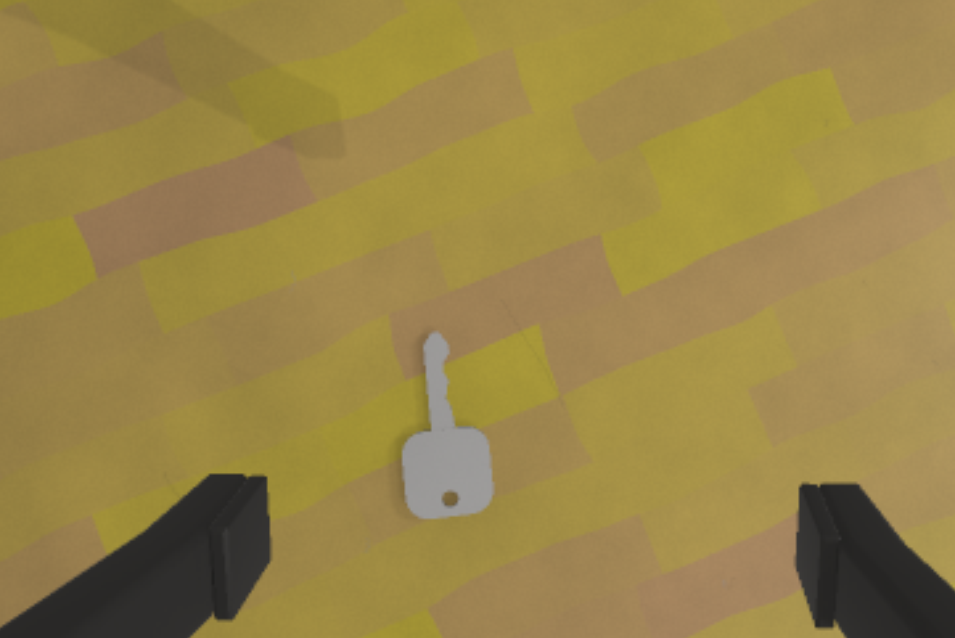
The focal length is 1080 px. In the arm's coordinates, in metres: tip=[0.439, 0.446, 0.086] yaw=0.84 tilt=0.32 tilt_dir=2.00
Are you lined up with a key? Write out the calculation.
Key: at (445, 451)
Where the gripper would land: (502, 441)
Error right in the image ~ -0.014 m
Error up in the image ~ -0.002 m
Image right, in the arm's axes = (cos(yaw), sin(yaw)) = (cos(0.84), sin(0.84)) = (0.667, 0.745)
Image up, in the arm's axes = (-sin(yaw), cos(yaw)) = (-0.745, 0.667)
Move = error right * image right + error up * image up = -0.014 * (0.667, 0.745) + (-0.002) * (-0.745, 0.667) = (-0.008, -0.012) m
New position = tip + move = (0.439, 0.446) + (-0.008, -0.012) = (0.431, 0.434) m
Length of the move = sqrt((-0.008)**2 + (-0.012)**2) = 0.014 m
Lined up (within 0.02 m)? 0.014 < 0.02, so yes
